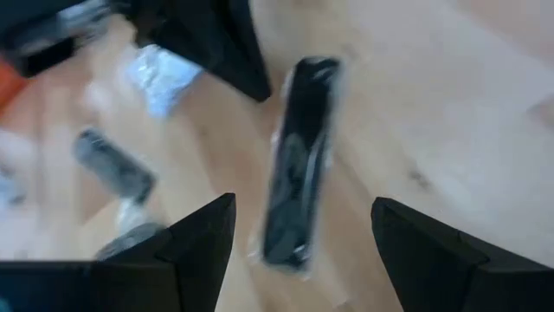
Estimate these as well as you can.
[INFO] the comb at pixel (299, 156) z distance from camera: 16.4 centimetres
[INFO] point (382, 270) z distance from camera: 12.7 centimetres
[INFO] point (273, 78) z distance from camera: 19.2 centimetres
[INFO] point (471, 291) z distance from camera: 5.7 centimetres
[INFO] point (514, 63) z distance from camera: 12.9 centimetres
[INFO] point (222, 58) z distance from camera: 15.3 centimetres
